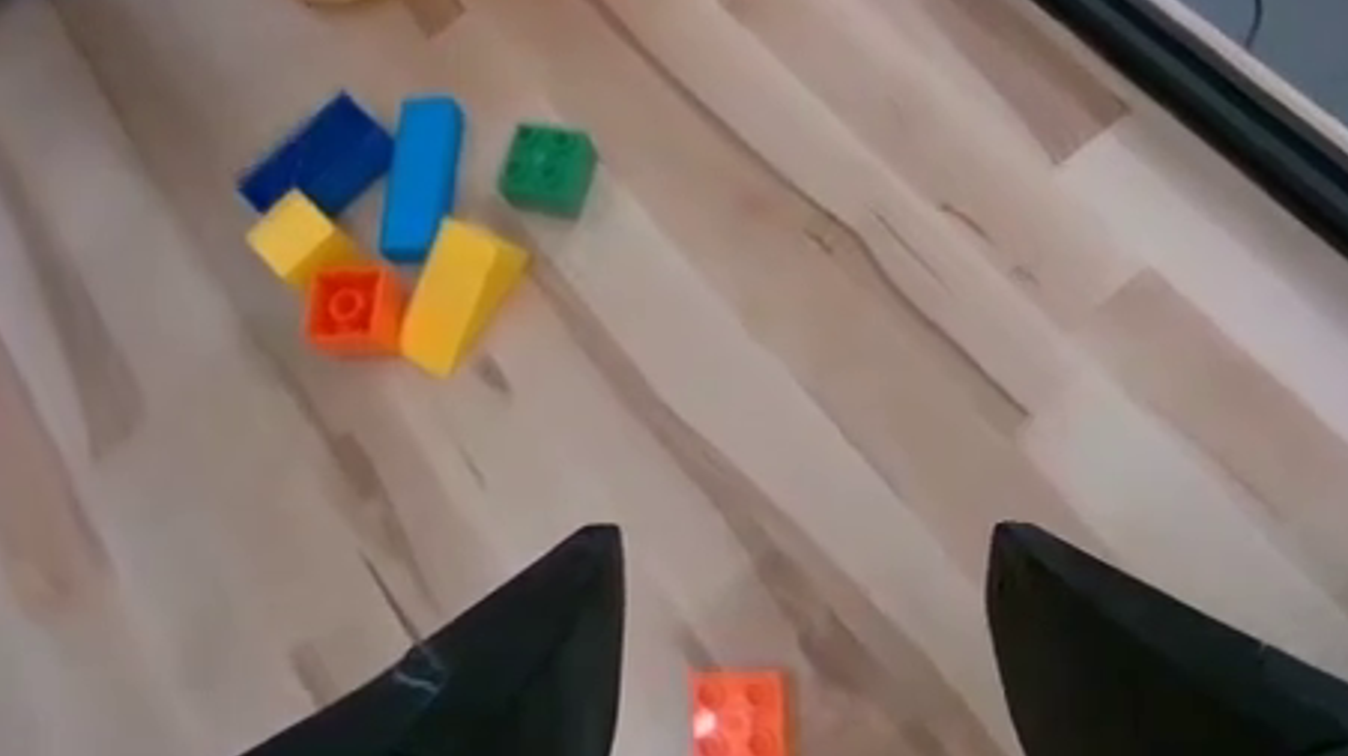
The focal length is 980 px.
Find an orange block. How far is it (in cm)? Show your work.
Location: (736, 724)
Edge pixels: (691, 723), (786, 719)
Size in the image = √((786 − 691)² + (723 − 719)²) = 95 px
Real size ≈ 3.2 cm
Distance from the camera = focal length × real size ÷ size in the image = 980 × 3.2 ÷ 95 = 33.0 cm
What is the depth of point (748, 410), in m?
0.38
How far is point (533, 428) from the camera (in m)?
0.39
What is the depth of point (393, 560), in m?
0.38
